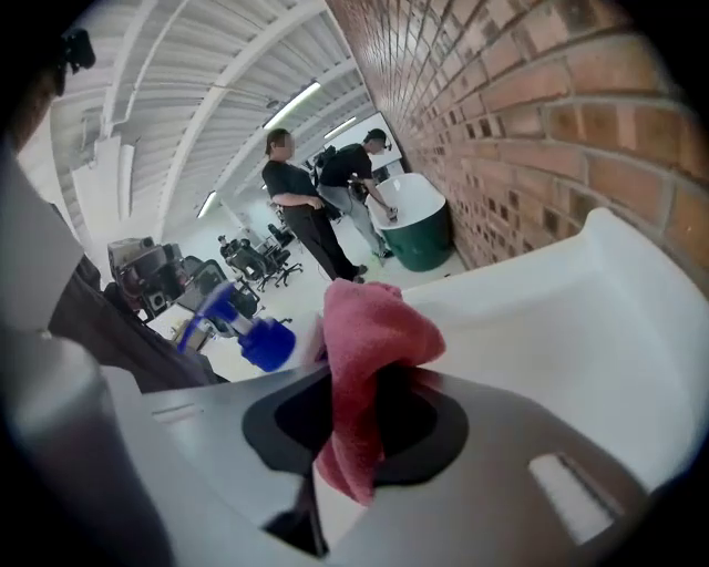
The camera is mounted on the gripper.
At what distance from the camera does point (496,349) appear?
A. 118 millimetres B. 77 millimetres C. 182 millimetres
A
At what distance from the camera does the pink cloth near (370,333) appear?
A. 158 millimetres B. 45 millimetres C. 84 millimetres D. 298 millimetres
C
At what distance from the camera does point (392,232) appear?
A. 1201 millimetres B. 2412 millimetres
A
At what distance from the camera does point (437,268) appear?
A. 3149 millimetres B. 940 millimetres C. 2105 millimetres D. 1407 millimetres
D
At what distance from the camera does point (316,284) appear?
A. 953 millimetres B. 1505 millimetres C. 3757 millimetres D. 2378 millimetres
D
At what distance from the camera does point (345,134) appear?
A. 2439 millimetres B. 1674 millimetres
A
